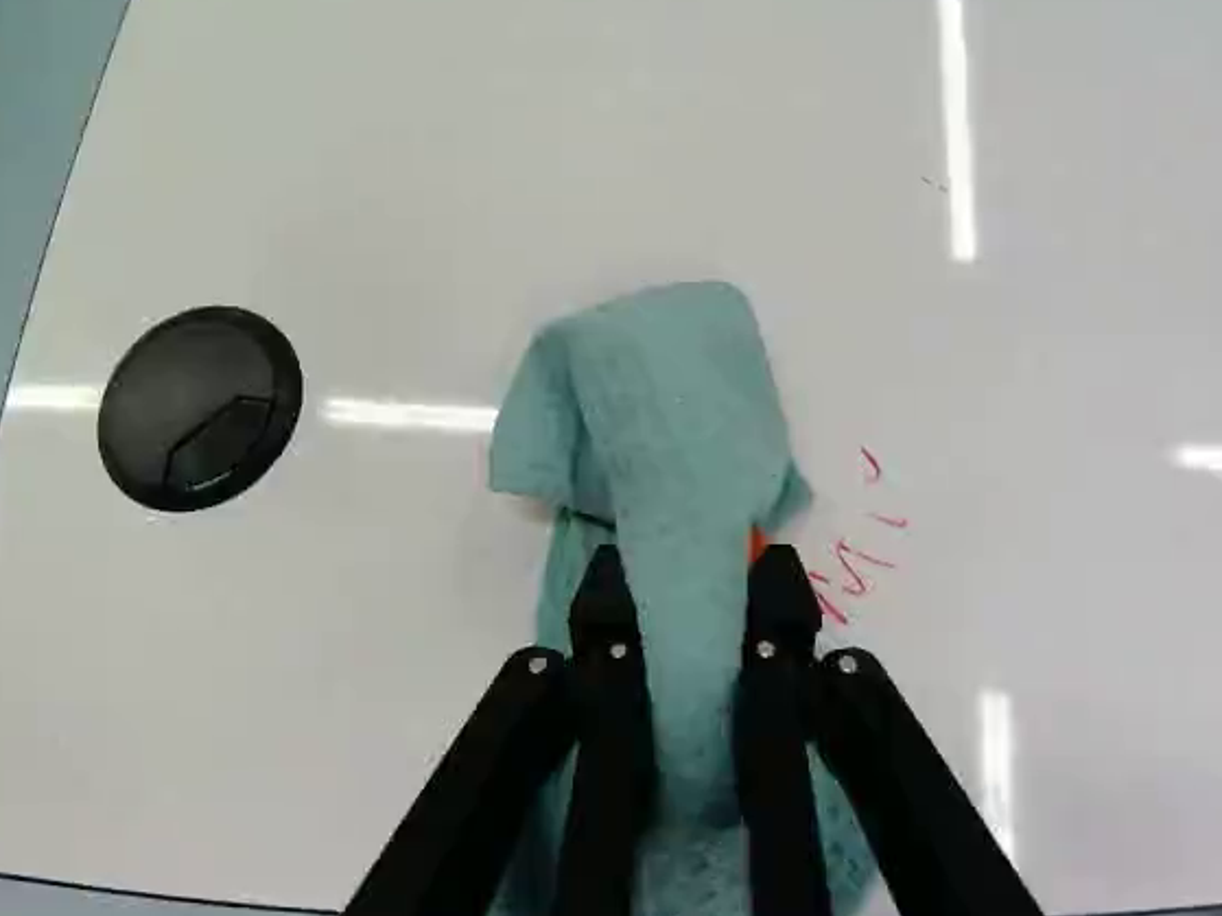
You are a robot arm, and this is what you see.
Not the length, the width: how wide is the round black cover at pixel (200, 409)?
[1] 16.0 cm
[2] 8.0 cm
2
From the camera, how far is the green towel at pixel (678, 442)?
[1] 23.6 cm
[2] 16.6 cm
2
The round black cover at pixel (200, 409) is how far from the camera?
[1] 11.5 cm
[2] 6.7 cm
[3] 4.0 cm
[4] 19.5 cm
4
